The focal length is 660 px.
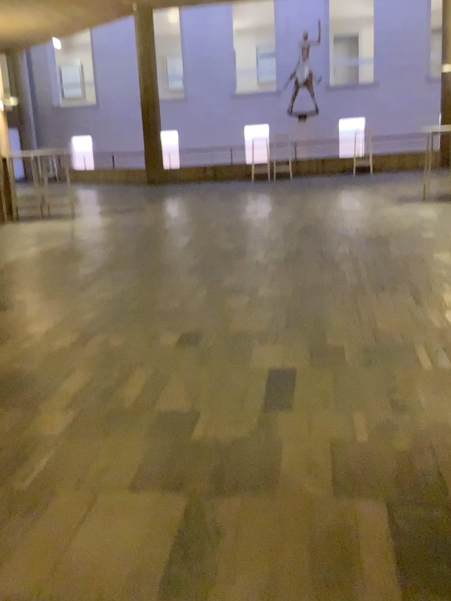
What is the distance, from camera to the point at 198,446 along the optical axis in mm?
2878

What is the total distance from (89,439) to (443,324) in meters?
2.49

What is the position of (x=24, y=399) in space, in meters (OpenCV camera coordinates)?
(-1.07, 0.53, 3.49)

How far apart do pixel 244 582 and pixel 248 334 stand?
2469mm

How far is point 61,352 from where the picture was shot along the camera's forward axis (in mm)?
4187

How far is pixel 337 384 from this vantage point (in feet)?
11.4

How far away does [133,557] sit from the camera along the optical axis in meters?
2.13

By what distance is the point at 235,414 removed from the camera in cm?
317

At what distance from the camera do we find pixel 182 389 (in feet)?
11.5

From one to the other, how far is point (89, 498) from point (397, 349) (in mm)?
2145

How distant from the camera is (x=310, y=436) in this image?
115 inches

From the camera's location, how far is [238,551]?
2.14m

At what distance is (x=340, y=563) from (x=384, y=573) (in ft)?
0.43

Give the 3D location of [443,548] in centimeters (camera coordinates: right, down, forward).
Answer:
(68, 78, 211)

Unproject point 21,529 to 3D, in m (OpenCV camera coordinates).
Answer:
(-0.72, 0.80, 2.32)

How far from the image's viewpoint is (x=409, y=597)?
190cm
